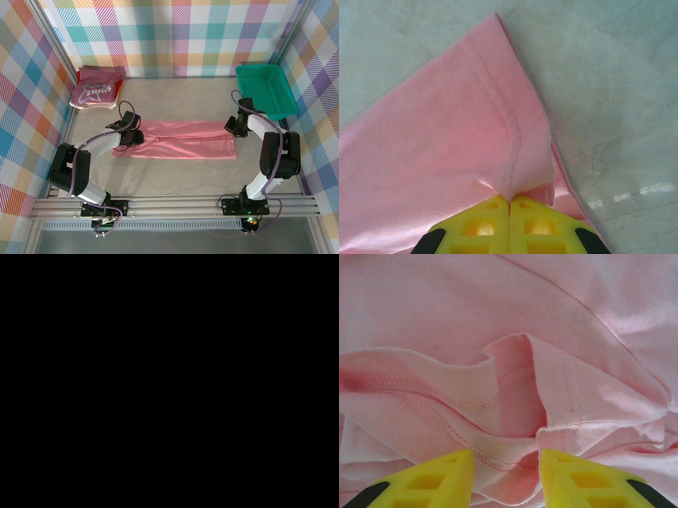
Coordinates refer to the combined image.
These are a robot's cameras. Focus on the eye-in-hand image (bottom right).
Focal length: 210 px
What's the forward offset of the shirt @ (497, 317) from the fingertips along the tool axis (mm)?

Around 45 millimeters forward.

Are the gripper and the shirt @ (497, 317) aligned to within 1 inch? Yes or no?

no

